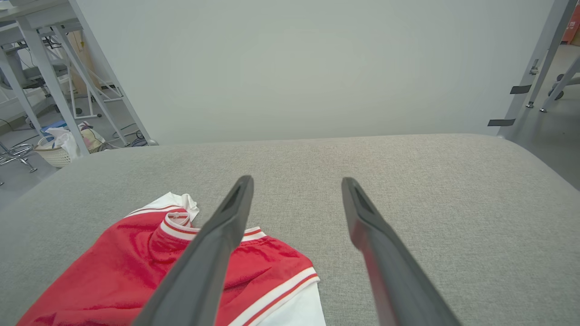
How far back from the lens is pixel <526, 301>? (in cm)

19.9

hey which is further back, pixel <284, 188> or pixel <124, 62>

pixel <124, 62>

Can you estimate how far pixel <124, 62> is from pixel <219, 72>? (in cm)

32.0

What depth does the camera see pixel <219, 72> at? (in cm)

65.6

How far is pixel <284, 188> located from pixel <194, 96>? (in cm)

53.6

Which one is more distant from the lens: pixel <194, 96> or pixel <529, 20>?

pixel <194, 96>

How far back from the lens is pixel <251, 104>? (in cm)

70.4

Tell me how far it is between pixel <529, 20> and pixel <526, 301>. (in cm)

60.4

